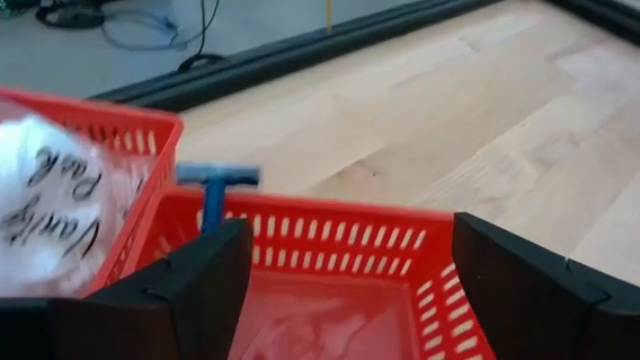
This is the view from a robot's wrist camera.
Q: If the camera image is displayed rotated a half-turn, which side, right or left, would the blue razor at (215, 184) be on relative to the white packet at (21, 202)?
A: left
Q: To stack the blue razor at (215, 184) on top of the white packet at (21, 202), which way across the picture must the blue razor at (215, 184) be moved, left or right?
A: left
